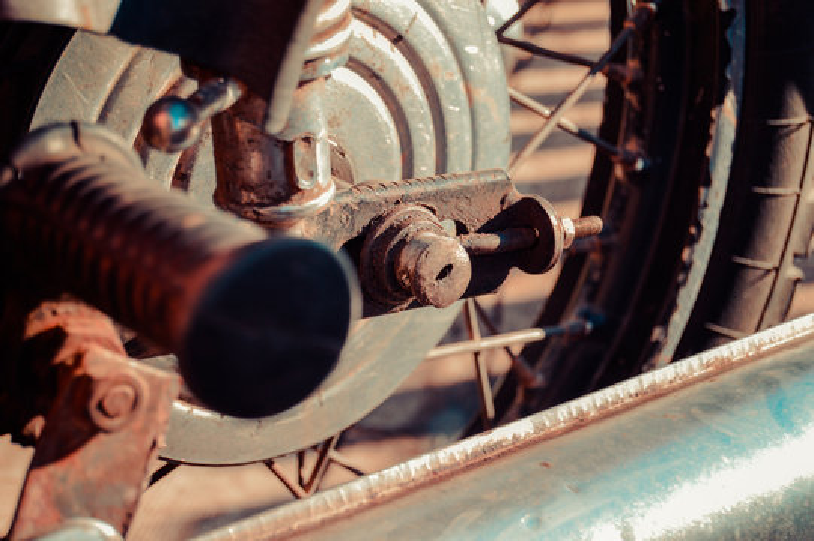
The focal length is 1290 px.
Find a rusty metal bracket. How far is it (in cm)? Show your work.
Position in the image: (432, 215)
Edge pixels: (306, 236), (601, 227)
Span in the image = √((601 − 306)² + (236 − 227)²) = 295 px
True span ≈ 10.6 cm
Depth = focal length × true span ÷ span in the image = 1290 × 10.6 ÷ 295 = 46.4 cm
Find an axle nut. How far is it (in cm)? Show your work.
Position in the image: (413, 260)
Edge pixels: (364, 241), (468, 283)
Span in the image = √((468 − 364)² + (283 − 241)²) = 112 px
True span ≈ 3.9 cm
Depth = focal length × true span ÷ span in the image = 1290 × 3.9 ÷ 112 = 44.9 cm
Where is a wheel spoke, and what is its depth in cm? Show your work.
Position in the image: (578, 131)
Edge pixels: (509, 92), (643, 167)
Span in the image = √((643 − 509)² + (167 − 92)²) = 154 px
True span ≈ 7.7 cm
Depth = focal length × true span ÷ span in the image = 1290 × 7.7 ÷ 154 = 64.5 cm
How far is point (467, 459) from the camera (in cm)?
44.5
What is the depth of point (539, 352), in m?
0.712
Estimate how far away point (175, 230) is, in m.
0.316
